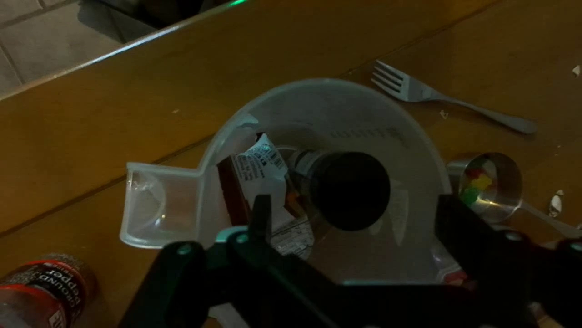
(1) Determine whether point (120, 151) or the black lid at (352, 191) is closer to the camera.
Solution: the black lid at (352, 191)
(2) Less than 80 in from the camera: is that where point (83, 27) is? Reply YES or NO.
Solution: YES
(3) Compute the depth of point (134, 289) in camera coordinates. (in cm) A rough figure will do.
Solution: 26 cm
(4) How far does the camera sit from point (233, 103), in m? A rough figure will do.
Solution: 0.26 m
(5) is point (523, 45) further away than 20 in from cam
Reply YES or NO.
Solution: NO
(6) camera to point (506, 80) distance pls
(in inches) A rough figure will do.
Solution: 12 in
